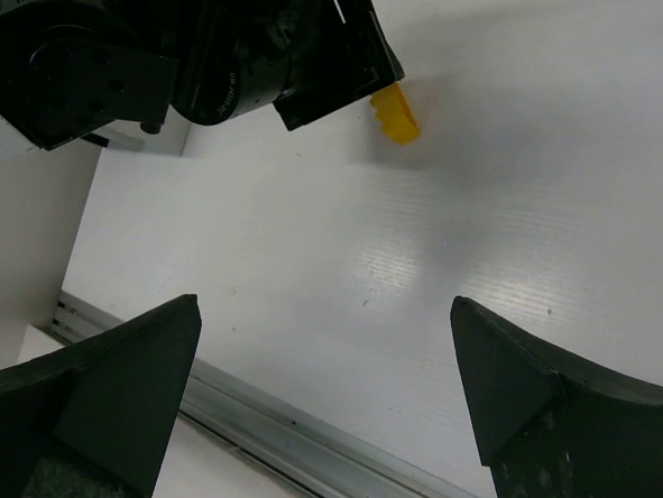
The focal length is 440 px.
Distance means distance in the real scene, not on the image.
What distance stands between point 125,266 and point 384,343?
1.360ft

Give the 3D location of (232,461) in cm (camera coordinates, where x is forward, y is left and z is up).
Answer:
(42.2, 9.5, -20.5)

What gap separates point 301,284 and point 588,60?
29.7 centimetres

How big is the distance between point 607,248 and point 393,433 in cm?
20.5

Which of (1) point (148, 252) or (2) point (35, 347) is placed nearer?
(1) point (148, 252)

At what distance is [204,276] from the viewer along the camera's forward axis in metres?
0.509

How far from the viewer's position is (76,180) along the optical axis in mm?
740

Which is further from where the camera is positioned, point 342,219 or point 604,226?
point 342,219

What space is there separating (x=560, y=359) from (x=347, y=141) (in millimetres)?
362

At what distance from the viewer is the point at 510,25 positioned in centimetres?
35.2

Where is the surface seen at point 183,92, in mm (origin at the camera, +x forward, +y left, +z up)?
(216, 72, 76)

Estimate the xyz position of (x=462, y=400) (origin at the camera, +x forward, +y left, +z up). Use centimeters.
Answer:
(31.5, -9.5, -11.0)

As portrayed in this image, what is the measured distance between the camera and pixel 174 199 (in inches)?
22.60

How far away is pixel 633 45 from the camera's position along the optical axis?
0.297m

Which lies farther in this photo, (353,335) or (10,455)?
(353,335)

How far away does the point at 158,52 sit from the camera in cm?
18.7

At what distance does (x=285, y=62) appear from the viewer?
246mm

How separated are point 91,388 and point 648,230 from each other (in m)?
0.311

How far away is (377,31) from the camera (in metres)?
0.289

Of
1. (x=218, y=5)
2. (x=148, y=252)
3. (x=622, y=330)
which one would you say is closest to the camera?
(x=218, y=5)

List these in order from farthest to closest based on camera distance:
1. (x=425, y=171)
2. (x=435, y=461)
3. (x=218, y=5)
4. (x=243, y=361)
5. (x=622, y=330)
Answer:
(x=243, y=361) > (x=425, y=171) > (x=435, y=461) > (x=622, y=330) > (x=218, y=5)

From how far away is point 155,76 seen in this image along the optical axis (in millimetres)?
189

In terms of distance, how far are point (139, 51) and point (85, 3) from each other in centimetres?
2.3
